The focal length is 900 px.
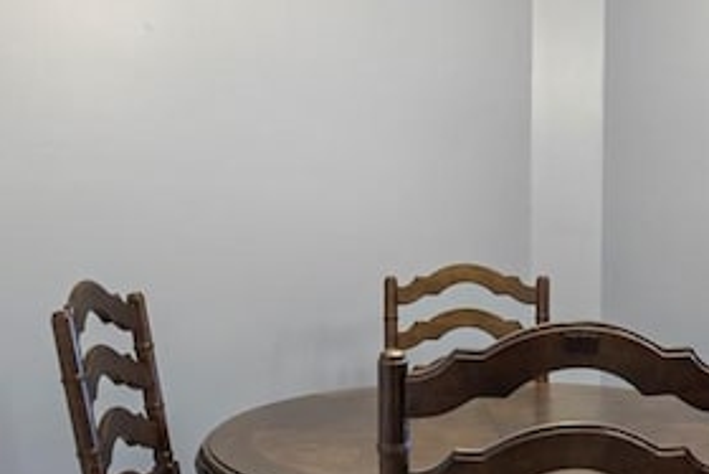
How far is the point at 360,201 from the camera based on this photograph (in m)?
2.92

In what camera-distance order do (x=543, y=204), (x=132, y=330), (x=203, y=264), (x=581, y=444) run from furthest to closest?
1. (x=543, y=204)
2. (x=203, y=264)
3. (x=132, y=330)
4. (x=581, y=444)

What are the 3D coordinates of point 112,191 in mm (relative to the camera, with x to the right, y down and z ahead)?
(-620, -121, 2530)

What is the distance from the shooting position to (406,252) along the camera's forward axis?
3.01m

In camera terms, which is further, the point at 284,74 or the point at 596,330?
the point at 284,74

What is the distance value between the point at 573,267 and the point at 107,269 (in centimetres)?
164

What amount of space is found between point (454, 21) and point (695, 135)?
0.92 meters

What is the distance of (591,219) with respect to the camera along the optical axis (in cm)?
327

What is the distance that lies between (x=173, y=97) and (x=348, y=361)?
95 centimetres

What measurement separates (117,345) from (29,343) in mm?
207

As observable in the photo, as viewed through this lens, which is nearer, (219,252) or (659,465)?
(659,465)

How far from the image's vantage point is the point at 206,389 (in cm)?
266

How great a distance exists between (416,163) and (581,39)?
84cm

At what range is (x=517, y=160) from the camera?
3.25 m

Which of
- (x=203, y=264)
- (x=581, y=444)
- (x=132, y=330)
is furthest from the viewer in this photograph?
(x=203, y=264)

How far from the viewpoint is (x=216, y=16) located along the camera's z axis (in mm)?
2668

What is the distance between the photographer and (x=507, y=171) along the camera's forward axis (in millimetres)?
3230

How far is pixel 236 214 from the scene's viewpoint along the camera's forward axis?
8.86ft

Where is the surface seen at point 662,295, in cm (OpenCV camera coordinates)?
(108, 21, 303)

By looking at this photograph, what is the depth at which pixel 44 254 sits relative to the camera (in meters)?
2.44

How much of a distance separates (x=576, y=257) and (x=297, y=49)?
127 centimetres

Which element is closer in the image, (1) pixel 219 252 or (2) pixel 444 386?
(2) pixel 444 386

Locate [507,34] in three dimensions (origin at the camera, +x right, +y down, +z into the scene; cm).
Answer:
(56, -74, 322)
